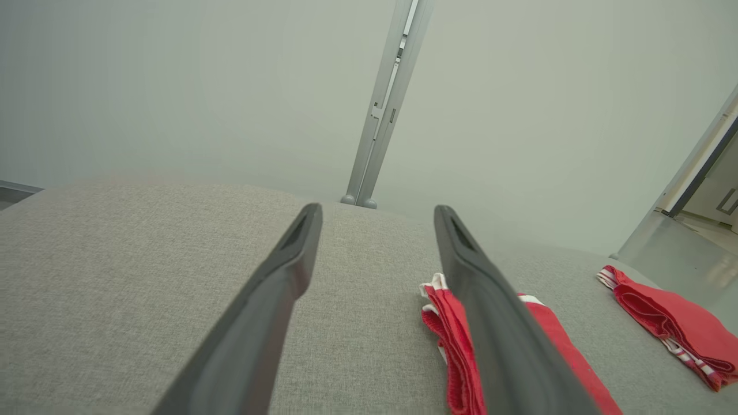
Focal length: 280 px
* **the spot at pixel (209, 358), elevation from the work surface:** 6in
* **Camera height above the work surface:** 8in
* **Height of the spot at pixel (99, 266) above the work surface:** 0in
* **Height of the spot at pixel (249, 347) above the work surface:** 6in
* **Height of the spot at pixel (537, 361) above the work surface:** 7in
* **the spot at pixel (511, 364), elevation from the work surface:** 7in
